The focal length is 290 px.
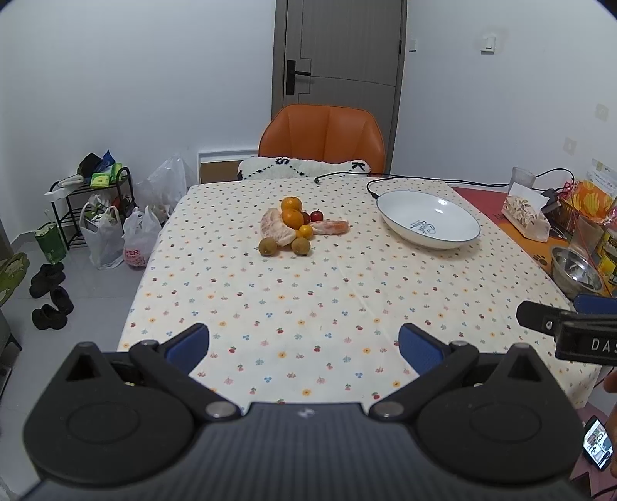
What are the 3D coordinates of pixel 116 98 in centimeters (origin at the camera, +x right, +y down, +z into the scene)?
(-122.5, -103.1, 134.1)

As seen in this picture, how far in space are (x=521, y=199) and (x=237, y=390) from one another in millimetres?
735

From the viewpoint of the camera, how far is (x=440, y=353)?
0.095 metres

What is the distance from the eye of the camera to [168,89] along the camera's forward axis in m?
1.419

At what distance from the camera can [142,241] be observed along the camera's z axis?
138.8 centimetres

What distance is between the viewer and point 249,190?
2.060ft

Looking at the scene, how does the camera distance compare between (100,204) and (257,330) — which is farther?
(100,204)

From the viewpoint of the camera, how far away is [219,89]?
150.2 centimetres

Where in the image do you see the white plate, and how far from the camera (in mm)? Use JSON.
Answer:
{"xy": [428, 221], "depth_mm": 535}

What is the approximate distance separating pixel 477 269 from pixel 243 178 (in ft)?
2.647

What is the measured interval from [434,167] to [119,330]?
1.902 m

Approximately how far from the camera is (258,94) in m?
1.572

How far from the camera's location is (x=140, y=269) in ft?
5.006

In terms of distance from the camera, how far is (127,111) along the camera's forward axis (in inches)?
55.66

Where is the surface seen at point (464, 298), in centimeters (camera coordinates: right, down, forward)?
(22.2, 5.7, 35.7)

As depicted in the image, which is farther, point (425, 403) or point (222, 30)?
point (222, 30)

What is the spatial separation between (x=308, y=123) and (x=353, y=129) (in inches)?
6.81

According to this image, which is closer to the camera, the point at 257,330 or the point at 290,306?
the point at 257,330

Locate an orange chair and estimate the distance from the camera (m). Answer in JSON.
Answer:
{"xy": [322, 136], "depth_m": 1.045}
